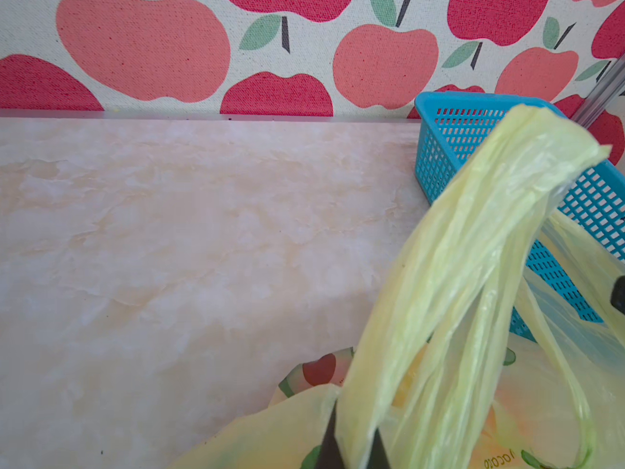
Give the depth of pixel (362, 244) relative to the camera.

~389 millimeters

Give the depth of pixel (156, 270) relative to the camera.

~338 millimeters

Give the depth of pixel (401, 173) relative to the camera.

~472 millimeters

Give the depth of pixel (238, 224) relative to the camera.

~382 millimeters

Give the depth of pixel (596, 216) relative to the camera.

~395 millimeters

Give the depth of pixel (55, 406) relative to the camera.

~268 millimeters

